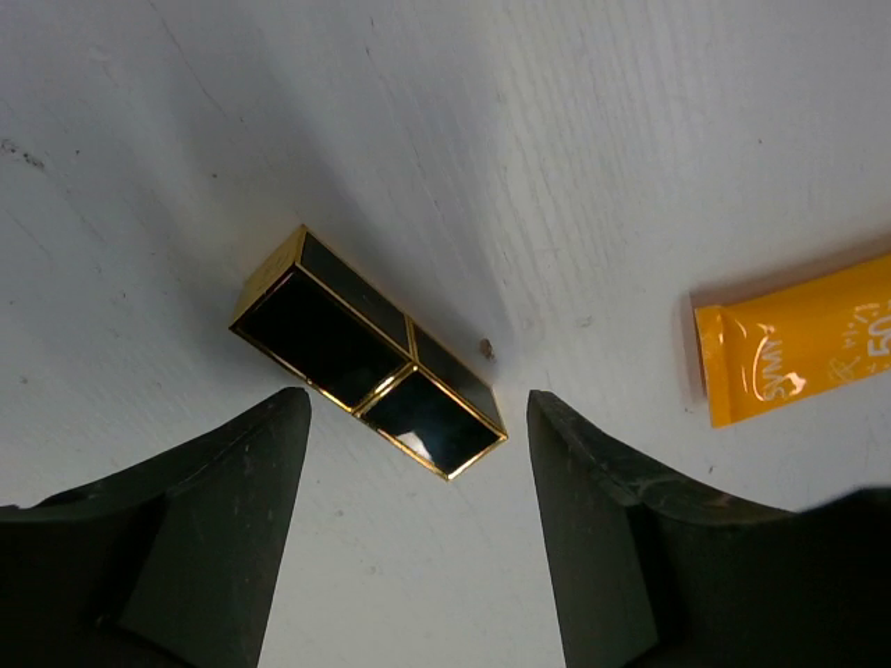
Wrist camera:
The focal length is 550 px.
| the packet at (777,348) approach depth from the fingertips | 1.4 cm |
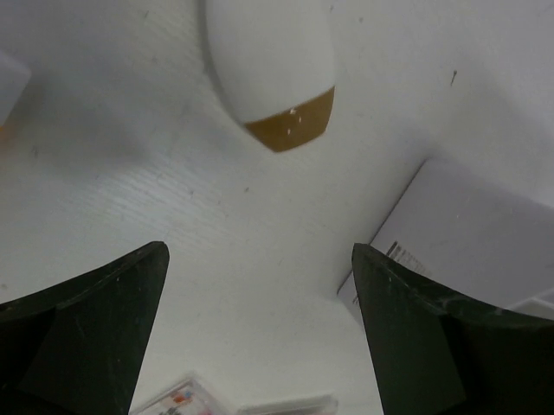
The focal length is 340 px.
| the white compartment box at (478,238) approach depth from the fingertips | 4.0 cm |
